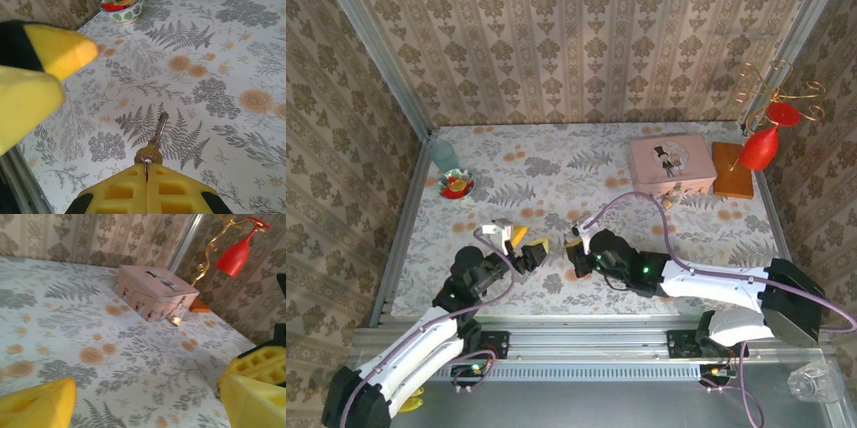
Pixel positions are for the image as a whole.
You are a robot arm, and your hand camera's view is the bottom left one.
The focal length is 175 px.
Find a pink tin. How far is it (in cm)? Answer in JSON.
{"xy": [152, 294], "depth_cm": 45.3}
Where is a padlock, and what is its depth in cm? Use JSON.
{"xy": [177, 317], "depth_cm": 52.6}
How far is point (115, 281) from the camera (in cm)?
61.1
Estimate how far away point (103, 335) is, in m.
0.38
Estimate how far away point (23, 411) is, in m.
0.06
